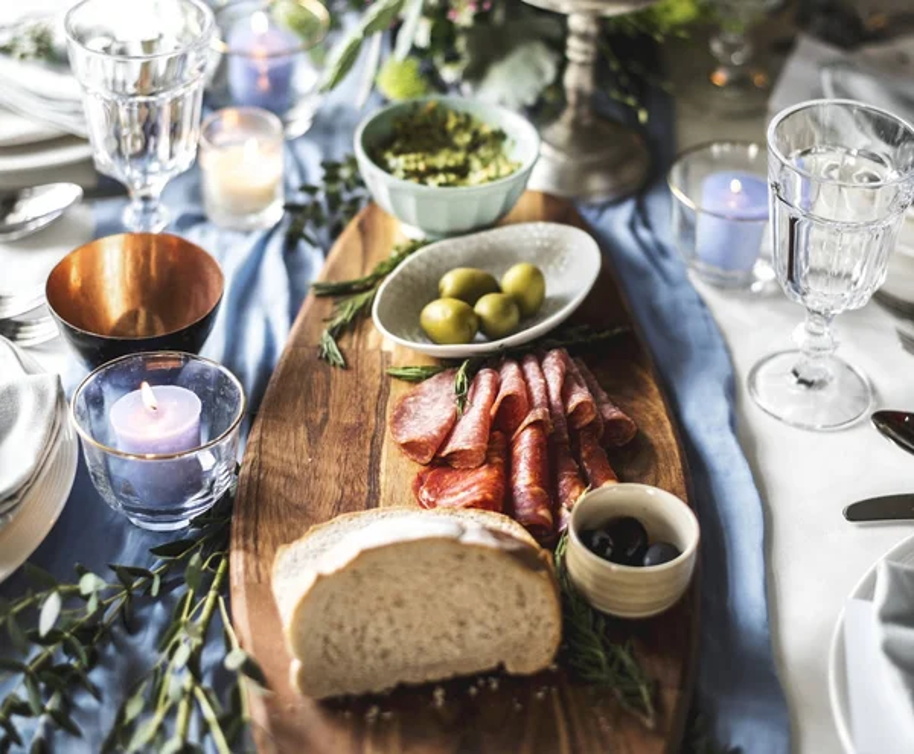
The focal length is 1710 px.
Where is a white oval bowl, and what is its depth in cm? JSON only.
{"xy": [491, 256], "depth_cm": 104.9}
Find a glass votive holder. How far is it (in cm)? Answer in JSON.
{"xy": [160, 434], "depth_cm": 87.8}
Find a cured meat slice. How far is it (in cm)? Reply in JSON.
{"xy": [561, 440], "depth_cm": 90.6}
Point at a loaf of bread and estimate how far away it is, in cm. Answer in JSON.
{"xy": [413, 599], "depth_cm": 78.9}
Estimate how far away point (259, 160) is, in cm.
108.9
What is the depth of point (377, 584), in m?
0.782
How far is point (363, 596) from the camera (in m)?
0.785
